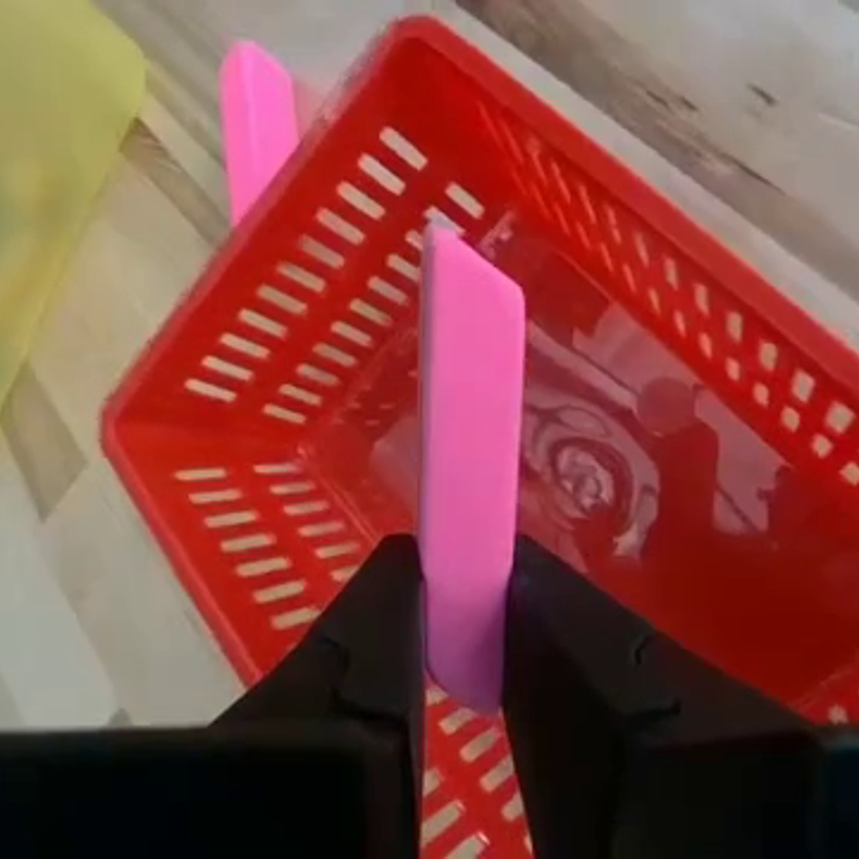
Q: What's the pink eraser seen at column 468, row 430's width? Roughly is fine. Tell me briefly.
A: 11 mm or so.
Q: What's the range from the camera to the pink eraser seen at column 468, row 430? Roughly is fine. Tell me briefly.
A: I'd say 88 mm.
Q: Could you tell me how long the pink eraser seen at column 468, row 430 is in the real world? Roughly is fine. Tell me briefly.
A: Somewhere around 53 mm.
